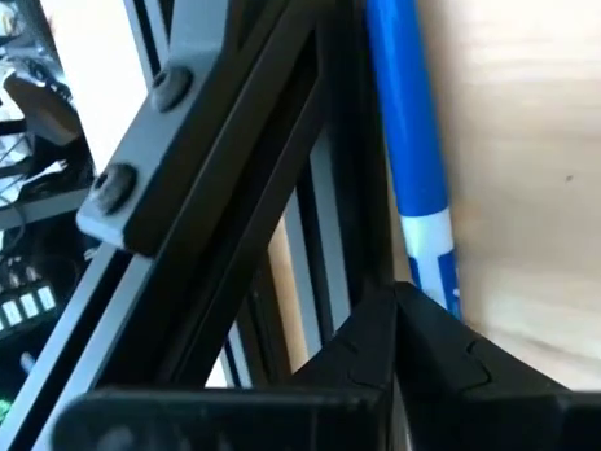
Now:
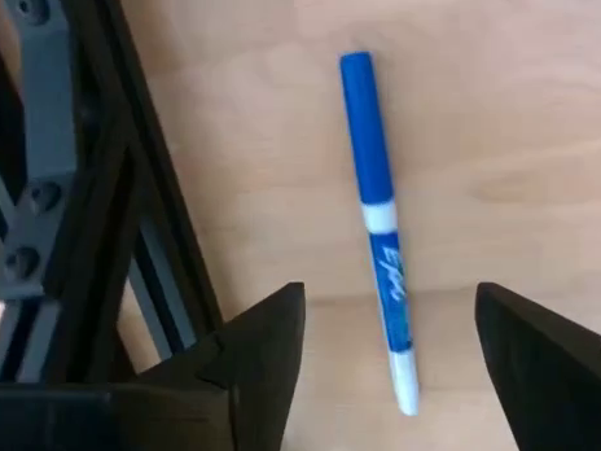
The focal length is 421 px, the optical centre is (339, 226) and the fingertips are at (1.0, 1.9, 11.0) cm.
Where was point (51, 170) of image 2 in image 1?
[188, 49]
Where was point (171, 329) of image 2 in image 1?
[324, 302]
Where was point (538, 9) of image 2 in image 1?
out of view
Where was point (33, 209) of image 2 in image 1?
[152, 103]
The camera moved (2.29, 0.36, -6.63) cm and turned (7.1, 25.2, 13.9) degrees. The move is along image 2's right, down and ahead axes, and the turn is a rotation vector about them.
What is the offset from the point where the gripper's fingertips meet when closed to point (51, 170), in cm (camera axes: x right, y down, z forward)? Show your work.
Match in image 1: (188, 49)
Lens distortion: small
Without the rotation = (188, 49) rotated by (-7.1, -25.2, -13.9) degrees = (-114, 138)
Parallax in x = -114 - 51 = -165 px
Pixels from centre = -114 - 339 = -453 px
Depth = (focal length * move right - pixels from centre * move ahead) / parallax = (421 * 2.29 - (-453) * (-6.63)) / (-165) = (964.09 - 3003.39) / (-165) = -2039.3 / (-165) = 12.4 cm
Right of the camera = (x - centre x) * depth / focal length = (51 - 339) * 12.4 / 421 = -8.5 cm
Down from the camera = (y - centre y) * depth / focal length = (170 - 226) * 12.4 / 421 = -1.6 cm
From the fingertips = (right, down, depth) - fingertips = (-8.5, -1.6, 12.4) - (1.0, 1.9, 11.0) = (-9.5, -3.5, 1.4) cm
Would closing now pinch that exact spot? no
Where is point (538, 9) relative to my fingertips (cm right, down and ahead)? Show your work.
Match in image 1: out of view, so can't triangulate
Depth by eye ≈ 11.7 cm
Right of the camera = (x - centre x) * depth / focal length = (538 - 339) * 11.7 / 421 = 5.5 cm
Down from the camera = (y - centre y) * depth / focal length = (9 - 226) * 11.7 / 421 = -6.0 cm
From the fingertips = (right, down, depth) - fingertips = (5.5, -6.0, 11.7) - (1.0, 1.9, 11.0) = (4.5, -7.9, 0.7) cm
Would closing now pinch that exact spot? no
